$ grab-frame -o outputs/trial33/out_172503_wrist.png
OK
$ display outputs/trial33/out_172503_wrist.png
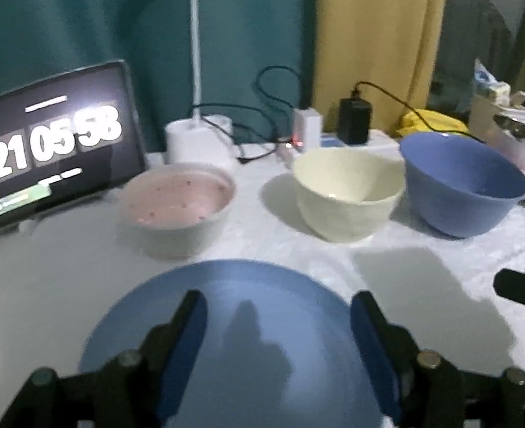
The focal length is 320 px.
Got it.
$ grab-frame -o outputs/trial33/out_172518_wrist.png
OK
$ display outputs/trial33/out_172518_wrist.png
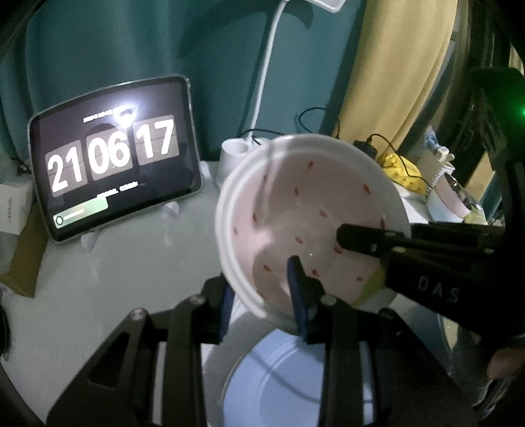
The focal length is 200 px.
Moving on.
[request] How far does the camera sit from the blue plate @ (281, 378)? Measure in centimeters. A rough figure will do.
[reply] Approx. 14 cm
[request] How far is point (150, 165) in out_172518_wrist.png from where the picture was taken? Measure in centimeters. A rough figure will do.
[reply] Approx. 23 cm
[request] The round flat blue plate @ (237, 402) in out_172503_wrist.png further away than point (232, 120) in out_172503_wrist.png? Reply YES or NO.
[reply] NO
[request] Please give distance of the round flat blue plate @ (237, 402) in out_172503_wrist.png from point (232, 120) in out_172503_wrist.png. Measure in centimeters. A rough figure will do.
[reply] Approx. 39 cm
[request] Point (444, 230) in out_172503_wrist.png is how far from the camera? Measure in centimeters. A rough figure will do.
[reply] Approx. 31 cm
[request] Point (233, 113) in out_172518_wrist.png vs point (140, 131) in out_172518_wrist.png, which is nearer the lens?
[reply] Point (140, 131) in out_172518_wrist.png
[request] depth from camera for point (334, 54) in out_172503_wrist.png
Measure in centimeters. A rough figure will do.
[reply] Approx. 42 cm
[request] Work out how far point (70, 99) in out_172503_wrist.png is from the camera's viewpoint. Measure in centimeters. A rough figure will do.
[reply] Approx. 35 cm
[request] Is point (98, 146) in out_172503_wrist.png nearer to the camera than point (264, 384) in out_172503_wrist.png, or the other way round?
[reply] Point (264, 384) in out_172503_wrist.png
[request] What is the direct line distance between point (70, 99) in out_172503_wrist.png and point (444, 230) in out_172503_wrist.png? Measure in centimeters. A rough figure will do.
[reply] Approx. 49 cm
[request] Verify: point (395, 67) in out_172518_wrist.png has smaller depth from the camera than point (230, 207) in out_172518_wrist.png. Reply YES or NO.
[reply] NO
